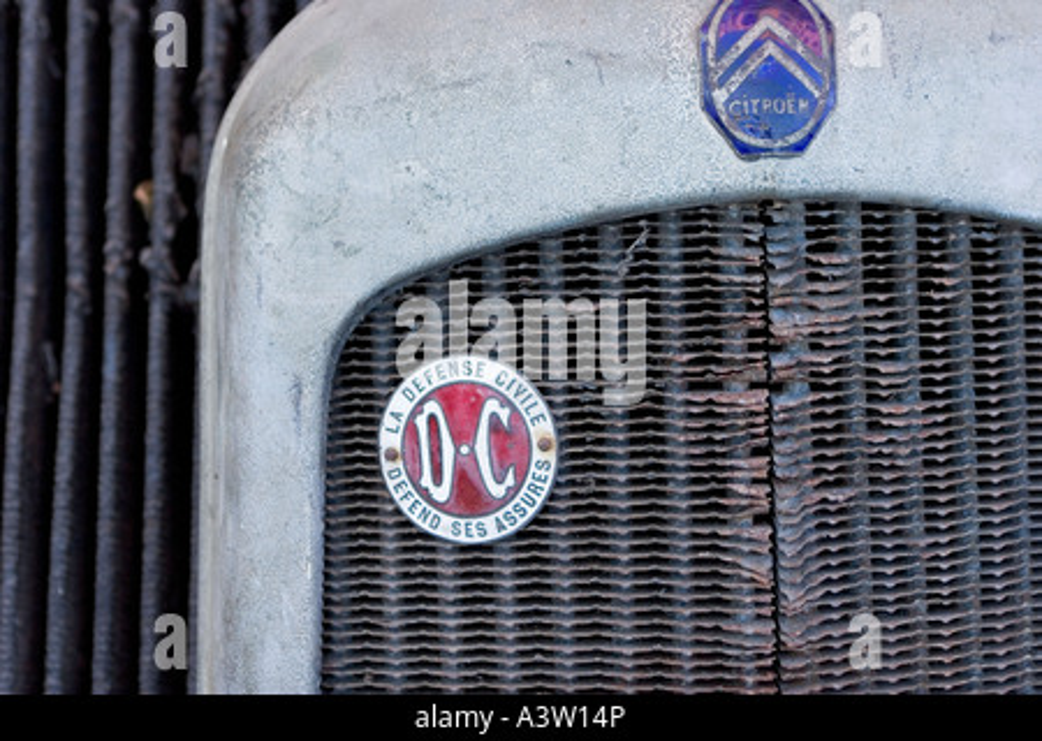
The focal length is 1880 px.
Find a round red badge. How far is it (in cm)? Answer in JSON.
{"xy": [468, 450], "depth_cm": 74.5}
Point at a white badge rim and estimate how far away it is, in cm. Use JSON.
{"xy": [489, 380], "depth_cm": 74.9}
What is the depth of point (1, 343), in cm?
97.2
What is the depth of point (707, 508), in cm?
75.4
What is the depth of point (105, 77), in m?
0.969
